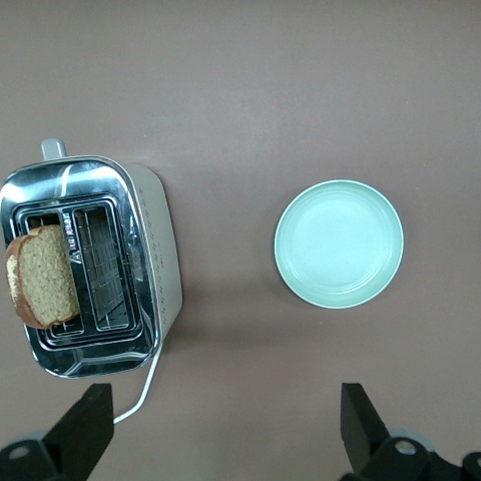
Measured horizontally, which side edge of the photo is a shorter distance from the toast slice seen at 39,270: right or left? Left
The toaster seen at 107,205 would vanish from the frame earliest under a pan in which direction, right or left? Right
